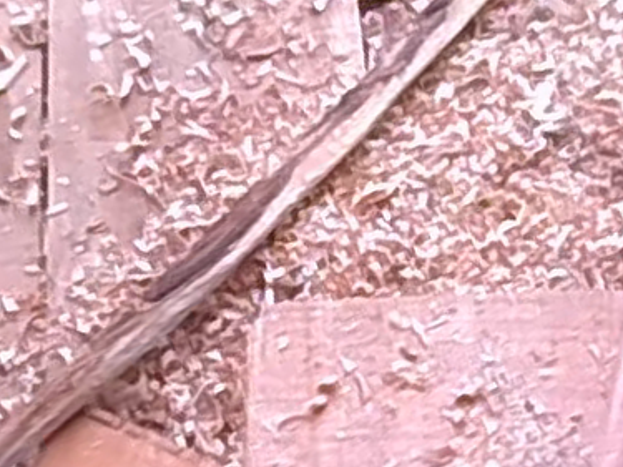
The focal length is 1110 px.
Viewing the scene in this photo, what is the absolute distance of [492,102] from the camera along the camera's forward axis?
60.7 cm

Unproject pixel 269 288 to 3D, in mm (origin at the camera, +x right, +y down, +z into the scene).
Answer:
(-21, 28, 567)

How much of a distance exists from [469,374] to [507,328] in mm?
24

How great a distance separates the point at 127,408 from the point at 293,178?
0.141 metres

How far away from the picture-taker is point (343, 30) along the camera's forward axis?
62.4 cm

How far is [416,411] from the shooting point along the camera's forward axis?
15.15 inches

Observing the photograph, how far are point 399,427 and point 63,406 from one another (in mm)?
213

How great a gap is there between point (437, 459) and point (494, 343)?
4.8 cm

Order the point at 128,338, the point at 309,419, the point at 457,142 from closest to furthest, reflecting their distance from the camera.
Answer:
the point at 309,419, the point at 128,338, the point at 457,142

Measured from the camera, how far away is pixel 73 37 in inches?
24.58

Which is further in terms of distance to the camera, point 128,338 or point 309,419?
point 128,338

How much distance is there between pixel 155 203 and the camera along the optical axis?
592 mm

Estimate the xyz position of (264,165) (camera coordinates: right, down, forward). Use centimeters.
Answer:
(-2.5, -3.7, 59.9)

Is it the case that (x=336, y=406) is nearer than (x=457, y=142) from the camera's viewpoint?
Yes

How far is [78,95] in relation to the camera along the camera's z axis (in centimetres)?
61.3

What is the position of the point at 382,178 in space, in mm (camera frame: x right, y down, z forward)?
(38, -29, 590)

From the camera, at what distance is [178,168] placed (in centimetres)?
59.9

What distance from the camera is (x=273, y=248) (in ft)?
1.883

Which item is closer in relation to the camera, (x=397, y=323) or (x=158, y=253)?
(x=397, y=323)

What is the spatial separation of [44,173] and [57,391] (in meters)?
0.126

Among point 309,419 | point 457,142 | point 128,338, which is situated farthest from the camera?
point 457,142

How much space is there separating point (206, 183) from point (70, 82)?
9.8 centimetres

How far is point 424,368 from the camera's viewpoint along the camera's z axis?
0.392 metres
